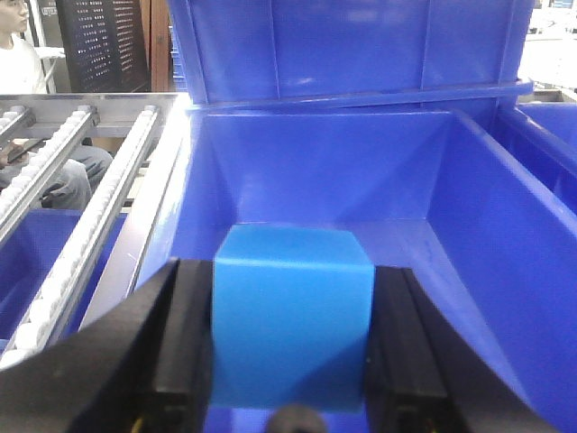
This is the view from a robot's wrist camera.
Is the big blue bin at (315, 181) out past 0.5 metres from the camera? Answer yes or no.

yes

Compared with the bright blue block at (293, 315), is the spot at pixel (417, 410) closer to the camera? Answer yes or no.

yes

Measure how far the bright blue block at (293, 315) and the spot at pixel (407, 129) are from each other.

approx. 0.513 metres

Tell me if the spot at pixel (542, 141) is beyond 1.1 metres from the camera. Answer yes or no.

no

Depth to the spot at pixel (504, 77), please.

approx. 0.581 metres

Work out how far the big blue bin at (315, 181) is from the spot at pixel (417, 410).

approx. 0.531 metres

